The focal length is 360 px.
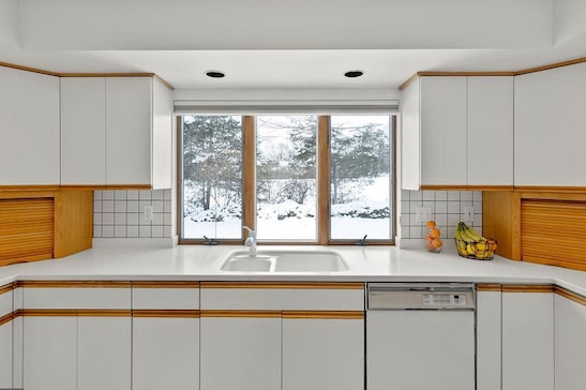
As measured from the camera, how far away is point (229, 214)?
2812 millimetres

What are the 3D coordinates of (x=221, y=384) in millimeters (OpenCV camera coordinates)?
(-378, 994, 1939)

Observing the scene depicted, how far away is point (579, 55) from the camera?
1.89 m

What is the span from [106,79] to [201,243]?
1313 mm

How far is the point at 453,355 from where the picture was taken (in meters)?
1.93

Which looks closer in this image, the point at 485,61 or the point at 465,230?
the point at 485,61

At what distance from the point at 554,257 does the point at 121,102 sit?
2.81 metres

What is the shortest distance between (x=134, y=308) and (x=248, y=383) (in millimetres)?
722

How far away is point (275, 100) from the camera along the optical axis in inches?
102

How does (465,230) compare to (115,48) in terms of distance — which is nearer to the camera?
(115,48)

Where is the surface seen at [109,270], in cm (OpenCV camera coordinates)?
(-101, 41, 201)

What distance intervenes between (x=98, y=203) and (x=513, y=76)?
294cm

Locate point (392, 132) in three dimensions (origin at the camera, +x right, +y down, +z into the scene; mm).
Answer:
(760, -479, 2750)

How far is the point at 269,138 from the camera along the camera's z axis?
2.79 m

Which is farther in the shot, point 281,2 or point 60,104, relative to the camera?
point 60,104

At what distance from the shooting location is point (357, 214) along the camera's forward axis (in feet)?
9.18

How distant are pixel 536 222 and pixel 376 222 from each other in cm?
102

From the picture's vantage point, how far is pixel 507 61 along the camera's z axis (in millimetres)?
2003

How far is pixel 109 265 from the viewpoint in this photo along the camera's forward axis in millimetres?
2133

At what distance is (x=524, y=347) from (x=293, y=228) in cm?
160

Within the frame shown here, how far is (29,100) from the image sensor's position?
6.94 feet
